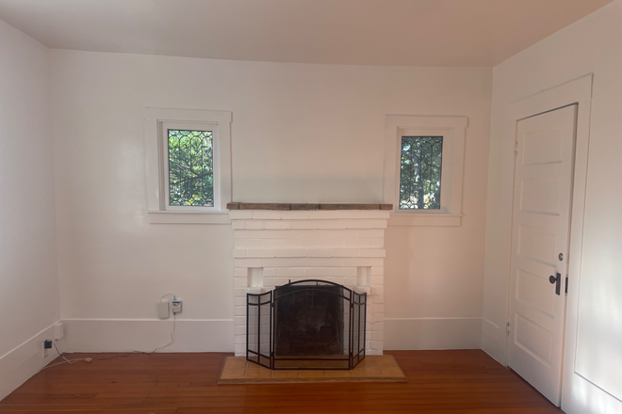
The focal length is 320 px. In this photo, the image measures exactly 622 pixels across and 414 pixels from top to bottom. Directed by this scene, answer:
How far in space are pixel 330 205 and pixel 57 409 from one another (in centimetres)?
242

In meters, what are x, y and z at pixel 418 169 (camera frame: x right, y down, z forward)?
(1.04, -0.36, 3.11)

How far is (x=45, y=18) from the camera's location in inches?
87.1

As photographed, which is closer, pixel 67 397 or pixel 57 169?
pixel 67 397

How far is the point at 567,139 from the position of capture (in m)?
2.18

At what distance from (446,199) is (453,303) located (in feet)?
3.28

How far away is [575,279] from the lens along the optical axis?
7.04 feet

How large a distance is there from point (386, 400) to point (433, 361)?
2.57 ft

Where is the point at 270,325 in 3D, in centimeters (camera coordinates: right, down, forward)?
(-33, 97, 264)

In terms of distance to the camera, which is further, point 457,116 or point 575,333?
point 457,116

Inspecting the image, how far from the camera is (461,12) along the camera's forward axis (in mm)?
2043

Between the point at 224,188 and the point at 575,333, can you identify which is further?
the point at 224,188

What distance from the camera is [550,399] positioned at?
2.32 meters

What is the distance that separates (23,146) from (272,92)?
199 centimetres

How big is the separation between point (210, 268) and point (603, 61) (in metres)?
3.23

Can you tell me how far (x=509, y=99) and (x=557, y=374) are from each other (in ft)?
7.12

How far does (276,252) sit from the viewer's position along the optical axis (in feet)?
9.27

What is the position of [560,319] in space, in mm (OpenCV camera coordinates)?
(1734, 784, 2248)

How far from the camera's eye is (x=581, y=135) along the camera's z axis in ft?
6.83

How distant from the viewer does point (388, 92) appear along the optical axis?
2.95 meters

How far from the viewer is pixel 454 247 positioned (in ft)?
10.1
